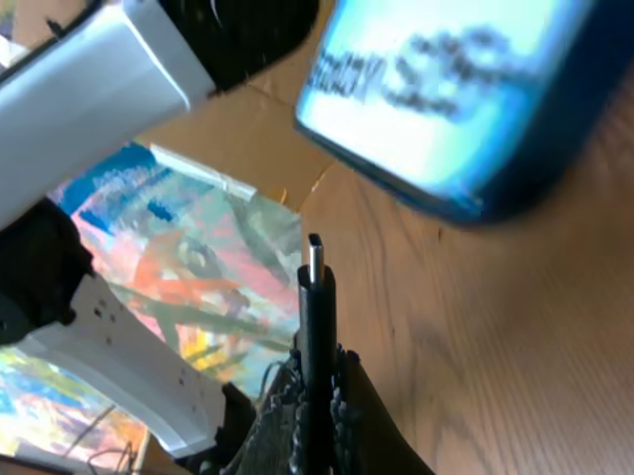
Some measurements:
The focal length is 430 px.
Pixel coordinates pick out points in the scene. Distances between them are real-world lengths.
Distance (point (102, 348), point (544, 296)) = 0.335m
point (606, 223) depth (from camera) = 0.305m
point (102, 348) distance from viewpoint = 0.315m
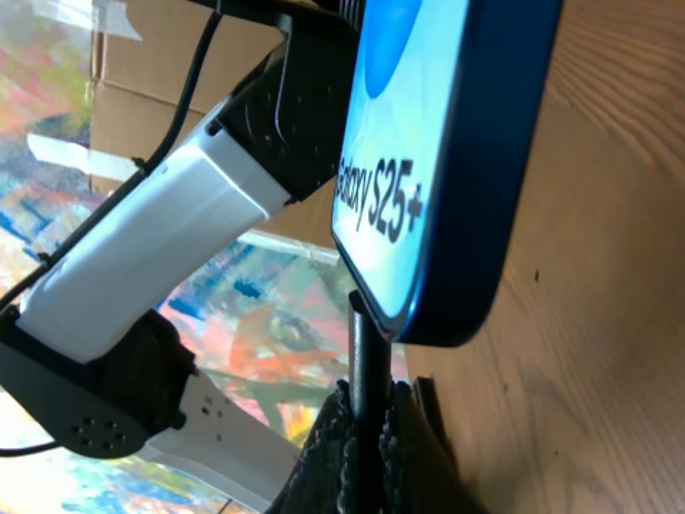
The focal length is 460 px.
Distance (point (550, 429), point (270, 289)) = 0.733m
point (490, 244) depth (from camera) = 0.051m
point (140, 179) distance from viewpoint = 0.255m
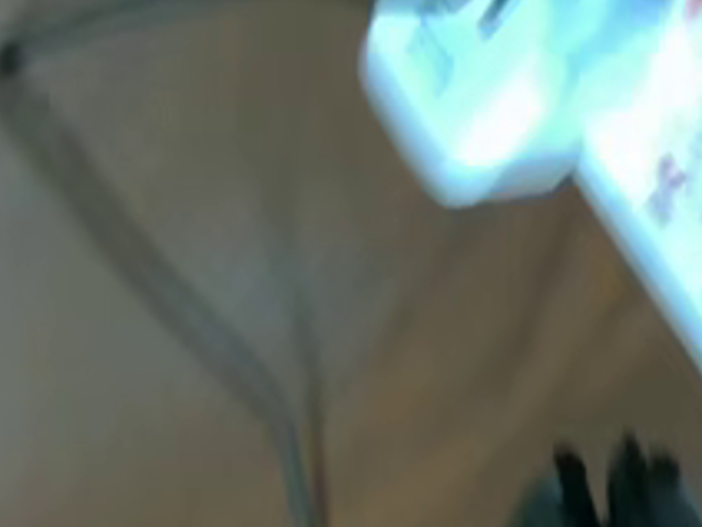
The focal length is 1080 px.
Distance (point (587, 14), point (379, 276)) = 0.144m
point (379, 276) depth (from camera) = 0.322m
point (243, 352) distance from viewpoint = 0.378m
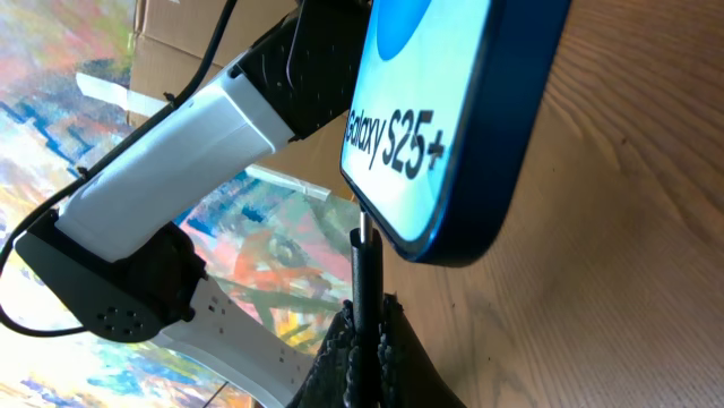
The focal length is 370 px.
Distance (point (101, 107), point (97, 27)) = 0.179m
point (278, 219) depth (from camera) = 1.028m
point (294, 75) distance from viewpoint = 0.198m
